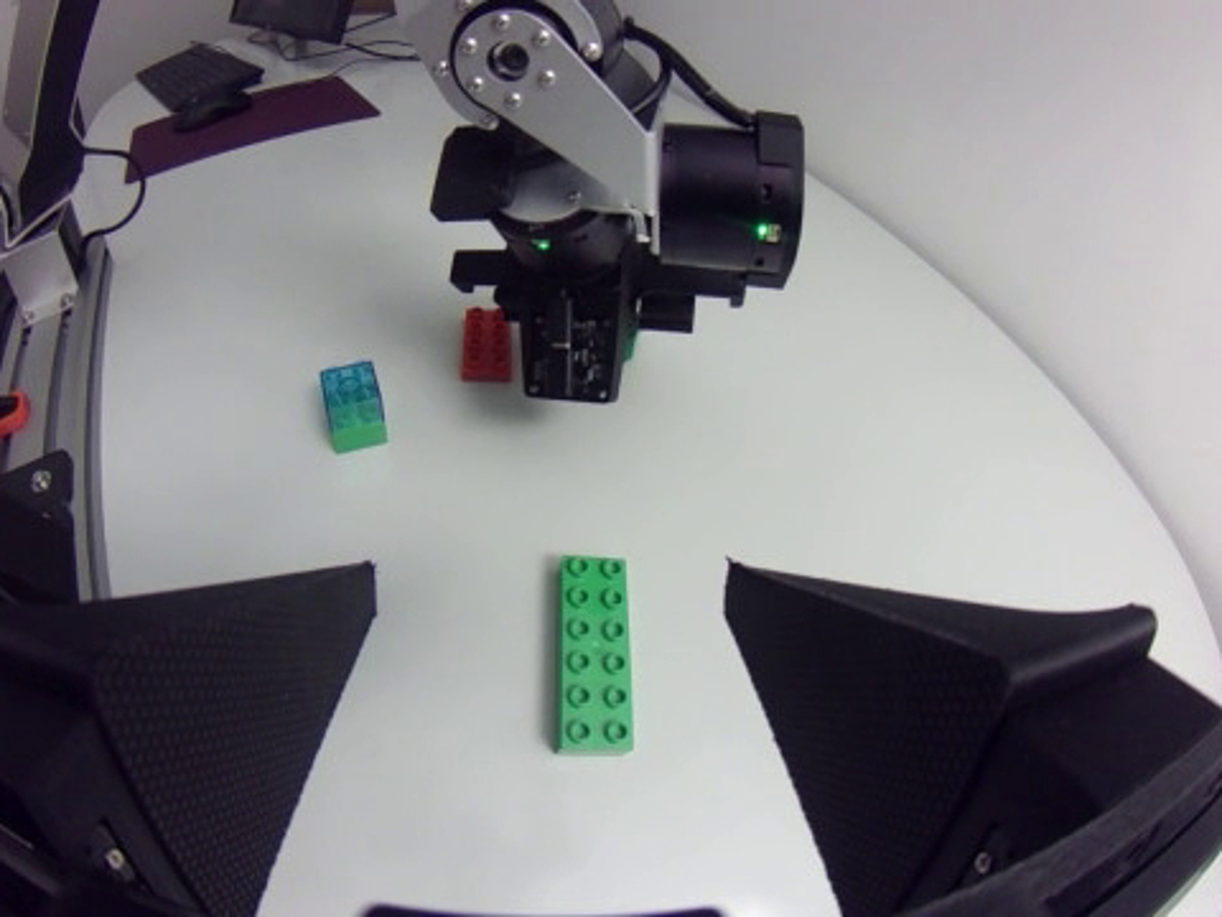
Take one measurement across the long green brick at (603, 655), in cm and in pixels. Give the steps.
Physical size ≈ 3.2 cm
Edges: (558, 655), (630, 655)
Apparent size = 630 - 558 = 72 px
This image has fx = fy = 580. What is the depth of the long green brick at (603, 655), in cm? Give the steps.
Distance = focal length × physical size / apparent size = 580 × 3.2 / 72 = 25.8 cm
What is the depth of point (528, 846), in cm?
19.9
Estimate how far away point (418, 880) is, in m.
0.182
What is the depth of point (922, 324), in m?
0.508
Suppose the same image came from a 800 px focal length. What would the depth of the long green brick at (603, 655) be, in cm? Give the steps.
Distance = focal length × physical size / apparent size = 800 × 3.2 / 72 = 35.6 cm
